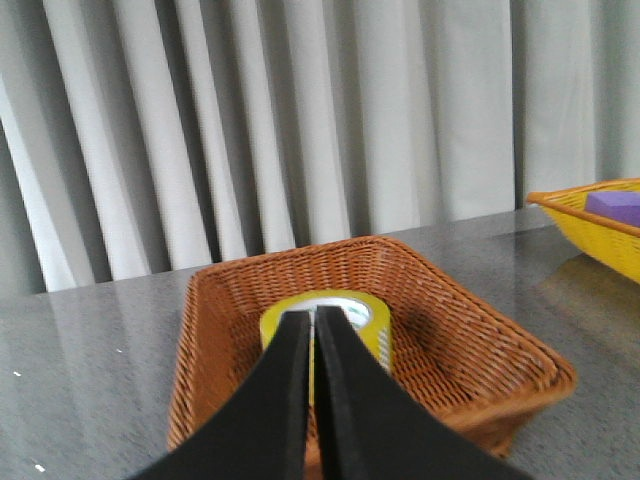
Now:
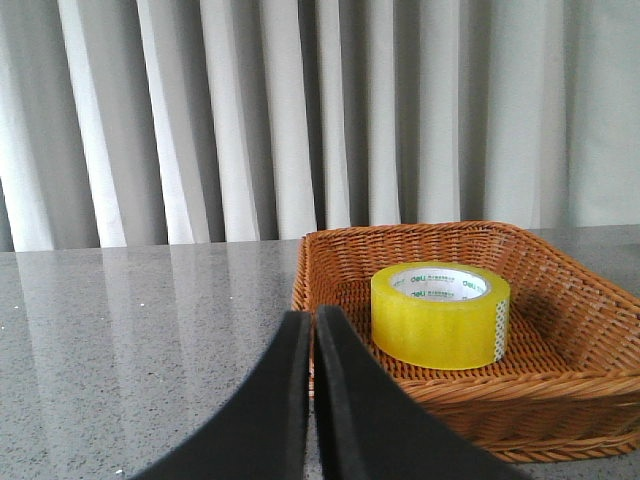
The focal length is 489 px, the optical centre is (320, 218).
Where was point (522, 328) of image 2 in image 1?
[406, 343]
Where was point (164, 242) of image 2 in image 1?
[41, 290]
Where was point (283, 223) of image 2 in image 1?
[174, 252]
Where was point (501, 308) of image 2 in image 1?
[383, 336]
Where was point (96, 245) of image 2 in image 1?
out of view
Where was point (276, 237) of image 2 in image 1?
[168, 268]
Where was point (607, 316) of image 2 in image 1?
[475, 329]
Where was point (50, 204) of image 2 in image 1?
out of view
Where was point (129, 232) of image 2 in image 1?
out of view
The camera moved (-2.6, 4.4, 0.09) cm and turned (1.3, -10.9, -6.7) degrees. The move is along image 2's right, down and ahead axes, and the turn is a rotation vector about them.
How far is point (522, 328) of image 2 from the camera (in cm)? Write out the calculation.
Match in image 1: (406, 343)
Lens distortion: small
With the camera's turn undone = (406, 343) rotated by (-1.3, 10.9, 6.7) degrees = (490, 377)
Disparity in y = 377 - 328 = 49 px
Pixels from centre = 377 - 218 = 159 px
Depth = (focal length * move down - pixels from centre * move ahead) / disparity = (489 * 4.4 - 159 * 0.09) / 49 = (2151.6 - 14.31) / 49 = 2137.29 / 49 = 43.6 cm
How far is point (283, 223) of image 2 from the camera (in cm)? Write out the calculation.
Match in image 1: (174, 252)
Lens distortion: small
With the camera's turn undone = (174, 252) rotated by (-1.3, 10.9, 6.7) degrees = (267, 250)
Disparity in y = 250 - 223 = 27 px
Pixels from centre = 250 - 218 = 32 px
Depth = (focal length * move down - pixels from centre * move ahead) / disparity = (489 * 4.4 - 32 * 0.09) / 27 = (2151.6 - 2.88) / 27 = 2148.72 / 27 = 79.6 cm
